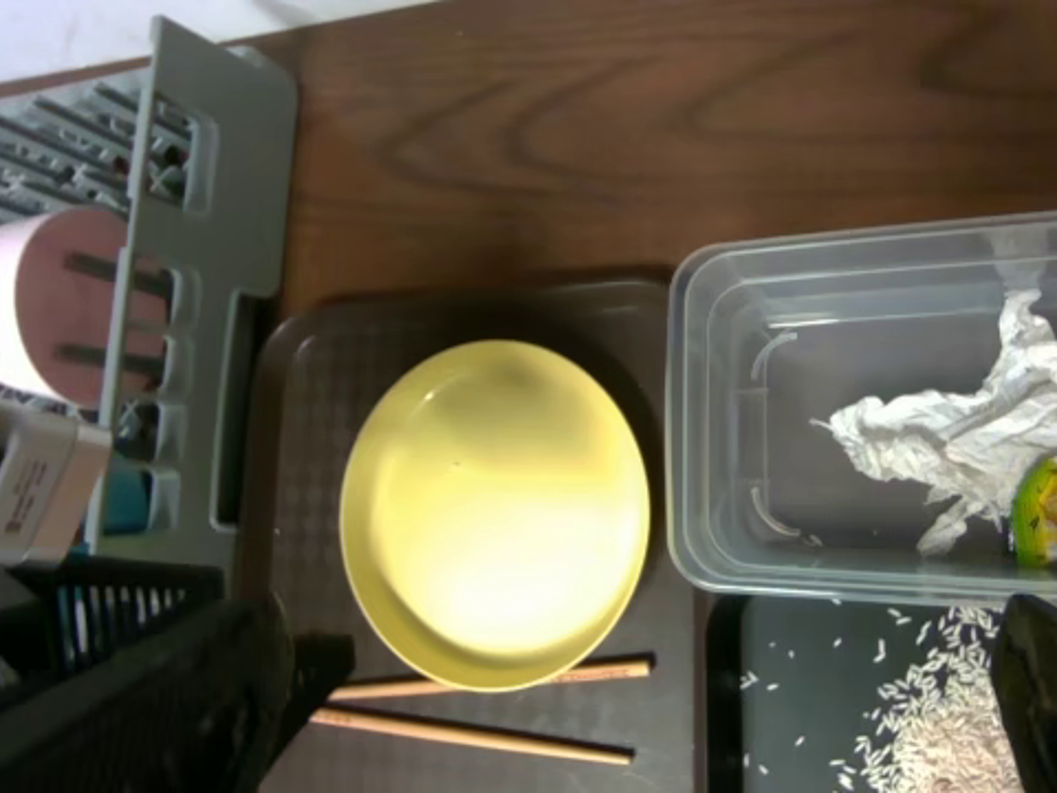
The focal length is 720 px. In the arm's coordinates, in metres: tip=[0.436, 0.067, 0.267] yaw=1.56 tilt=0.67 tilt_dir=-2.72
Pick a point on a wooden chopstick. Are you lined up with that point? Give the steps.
Wooden chopstick: at (397, 725)
Going straight down, the gripper lands at: (785, 568)
Gap right in the picture ≈ -0.228 m
Gap up in the picture ≈ -0.100 m
Picture right, in the arm's axes = (cos(yaw), sin(yaw)) = (cos(1.56), sin(1.56)) = (0.011, 1.000)
Picture up, in the arm's axes = (-sin(yaw), cos(yaw)) = (-1.000, 0.011)
Move = gap right * picture right + gap up * picture up = -0.228 * (0.011, 1.000) + (-0.100) * (-1.000, 0.011) = (0.097, -0.229) m
New position = tip + move = (0.436, 0.067) + (0.097, -0.229) = (0.533, -0.162) m
Length of the move = sqrt(0.097^2 + (-0.229)^2) = 0.249 m
Lined up (within 0.02 m)? 0.249 >= 0.02, so no
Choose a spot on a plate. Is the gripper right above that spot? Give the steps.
Plate: at (494, 496)
Going straight down, the gripper lands at: (785, 568)
Gap right in the picture ≈ -0.171 m
Gap up in the picture ≈ 0.028 m
Picture right, in the arm's axes = (cos(yaw), sin(yaw)) = (cos(1.56), sin(1.56)) = (0.011, 1.000)
Picture up, in the arm's axes = (-sin(yaw), cos(yaw)) = (-1.000, 0.011)
Move = gap right * picture right + gap up * picture up = -0.171 * (0.011, 1.000) + 0.028 * (-1.000, 0.011) = (-0.030, -0.171) m
New position = tip + move = (0.436, 0.067) + (-0.030, -0.171) = (0.406, -0.104) m
Length of the move = sqrt((-0.030)^2 + (-0.171)^2) = 0.174 m
Lined up (within 0.02 m)? 0.174 >= 0.02, so no
